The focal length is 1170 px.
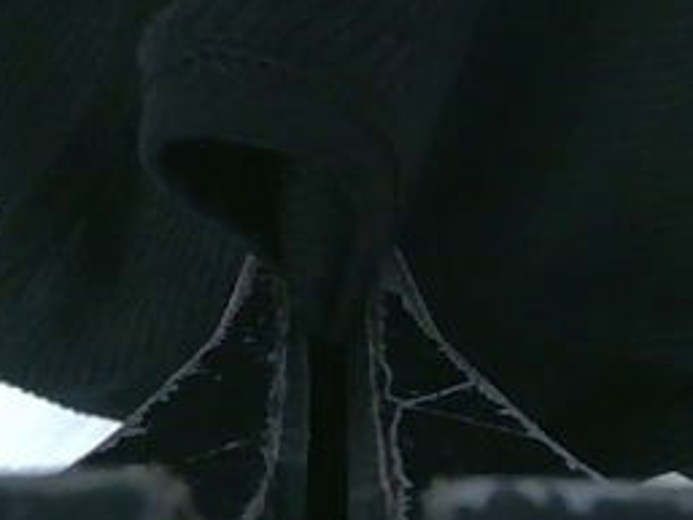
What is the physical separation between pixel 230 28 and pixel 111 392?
70 millimetres

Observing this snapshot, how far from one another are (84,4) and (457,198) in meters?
0.058

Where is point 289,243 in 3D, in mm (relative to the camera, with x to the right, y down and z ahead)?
(-6, -2, 126)

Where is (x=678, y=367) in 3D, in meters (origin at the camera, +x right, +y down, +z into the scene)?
(0.046, 0.015, 0.165)

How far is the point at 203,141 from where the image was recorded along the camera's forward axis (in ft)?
0.388

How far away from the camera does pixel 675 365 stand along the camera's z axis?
165 mm

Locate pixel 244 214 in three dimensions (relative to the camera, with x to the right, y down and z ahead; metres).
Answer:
(-0.011, -0.005, 0.125)

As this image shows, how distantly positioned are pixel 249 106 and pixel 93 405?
7.1 centimetres

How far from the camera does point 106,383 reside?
0.166 metres

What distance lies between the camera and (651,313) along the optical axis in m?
0.162

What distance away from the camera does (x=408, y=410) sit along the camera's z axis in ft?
0.300

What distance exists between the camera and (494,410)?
9.2 cm

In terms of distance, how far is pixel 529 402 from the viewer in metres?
0.166

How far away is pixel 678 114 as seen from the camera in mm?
153

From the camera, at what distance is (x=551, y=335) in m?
0.163
